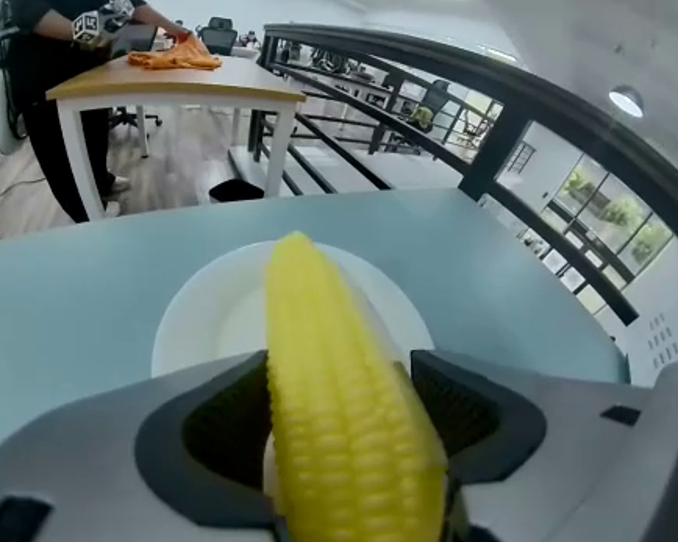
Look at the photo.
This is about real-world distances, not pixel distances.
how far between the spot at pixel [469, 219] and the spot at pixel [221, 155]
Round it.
approximately 197 cm

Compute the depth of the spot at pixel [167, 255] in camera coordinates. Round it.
approximately 15 cm

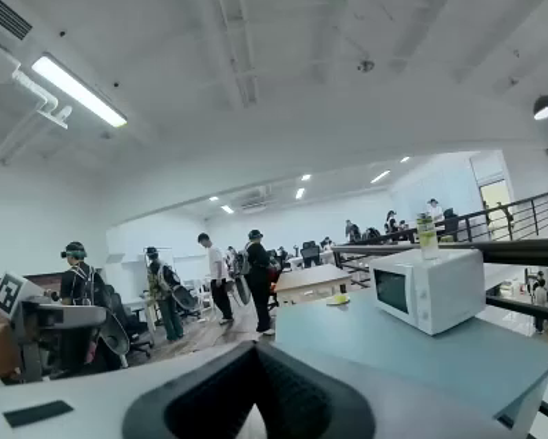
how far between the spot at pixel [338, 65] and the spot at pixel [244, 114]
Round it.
approximately 154 cm

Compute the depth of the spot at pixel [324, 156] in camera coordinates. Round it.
approximately 295 cm

